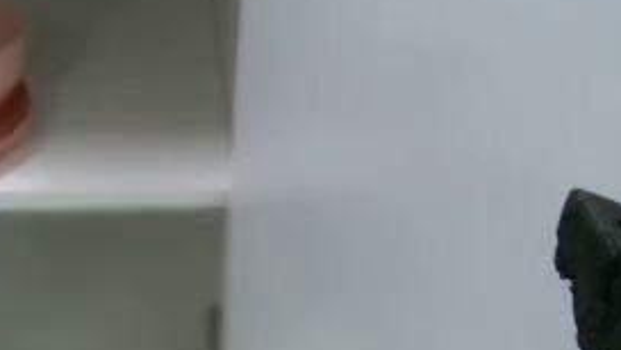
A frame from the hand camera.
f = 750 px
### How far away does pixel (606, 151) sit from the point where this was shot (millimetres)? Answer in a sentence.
The distance between the lens and pixel (606, 151) is 180 mm.

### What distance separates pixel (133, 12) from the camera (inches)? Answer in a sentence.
The estimated depth of pixel (133, 12) from the camera is 28.0 in.

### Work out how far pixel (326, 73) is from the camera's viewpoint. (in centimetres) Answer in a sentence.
The estimated depth of pixel (326, 73) from the camera is 34.6 cm.

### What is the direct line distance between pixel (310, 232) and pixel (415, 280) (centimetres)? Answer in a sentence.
The straight-line distance between pixel (310, 232) and pixel (415, 280) is 11.9 cm.

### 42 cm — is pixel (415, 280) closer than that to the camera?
Yep

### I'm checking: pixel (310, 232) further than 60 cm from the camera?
Nope

